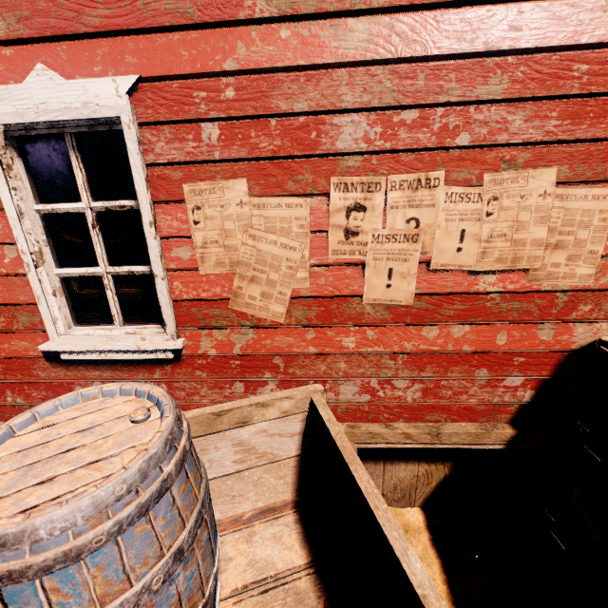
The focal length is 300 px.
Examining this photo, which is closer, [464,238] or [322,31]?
[322,31]

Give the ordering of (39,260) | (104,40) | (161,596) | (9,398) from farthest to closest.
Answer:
(9,398)
(39,260)
(104,40)
(161,596)

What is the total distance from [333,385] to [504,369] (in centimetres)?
120

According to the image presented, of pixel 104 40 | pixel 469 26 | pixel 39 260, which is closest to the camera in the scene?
pixel 469 26

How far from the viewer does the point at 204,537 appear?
1.08 metres

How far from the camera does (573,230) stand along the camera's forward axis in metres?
1.79

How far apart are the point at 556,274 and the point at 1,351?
3920mm

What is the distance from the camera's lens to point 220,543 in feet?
5.29

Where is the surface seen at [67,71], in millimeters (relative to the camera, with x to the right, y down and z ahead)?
(-1308, -1287, 1685)

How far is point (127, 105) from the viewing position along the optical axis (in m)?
1.69

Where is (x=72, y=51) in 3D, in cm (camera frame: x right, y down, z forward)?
(-126, -138, 166)

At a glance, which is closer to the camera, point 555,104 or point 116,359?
point 555,104

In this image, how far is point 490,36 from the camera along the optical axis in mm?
1532

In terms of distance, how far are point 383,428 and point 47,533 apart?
200 centimetres

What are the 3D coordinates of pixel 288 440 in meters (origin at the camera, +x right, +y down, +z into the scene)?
(-0.09, 0.79, 1.77)

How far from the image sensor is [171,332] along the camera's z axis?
7.01ft

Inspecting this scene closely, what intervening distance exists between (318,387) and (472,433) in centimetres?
129

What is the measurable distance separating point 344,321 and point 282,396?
2.21 ft

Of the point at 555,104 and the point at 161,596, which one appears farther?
the point at 555,104

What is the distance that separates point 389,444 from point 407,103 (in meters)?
2.22

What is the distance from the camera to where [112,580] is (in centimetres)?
79

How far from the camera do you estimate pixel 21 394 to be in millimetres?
2441

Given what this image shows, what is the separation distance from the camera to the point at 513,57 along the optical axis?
156 cm
